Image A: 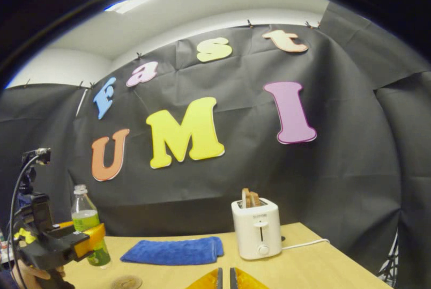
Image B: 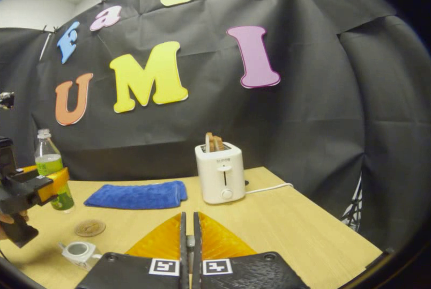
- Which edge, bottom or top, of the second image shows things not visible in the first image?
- Bottom
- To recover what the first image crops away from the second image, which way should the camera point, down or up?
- Down
